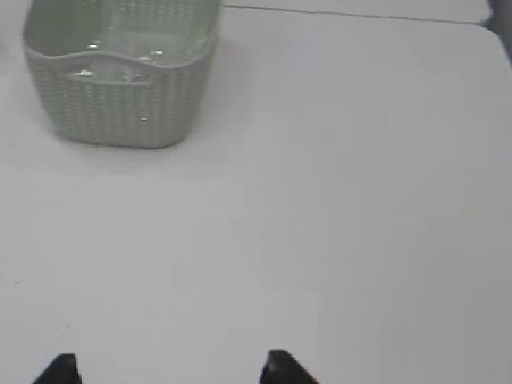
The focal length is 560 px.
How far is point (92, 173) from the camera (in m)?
0.468
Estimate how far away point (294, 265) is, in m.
0.412
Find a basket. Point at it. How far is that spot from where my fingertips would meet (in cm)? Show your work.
Where the fingertips would meet: pixel (168, 368), depth ≈ 12.1 cm
Basket: pixel (120, 108), depth ≈ 44.1 cm
Forward = object depth − fingertip depth = 44.1 − 12.1 = 32.0 cm
Right of the fingertips ≈ -4.1 cm
Down from the fingertips ≈ -13.9 cm
Distance = √(forward² + right² + down²) = √(32.0² + (-4.1)² + (-13.9)²) = 35.1 cm
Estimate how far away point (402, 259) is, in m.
0.416
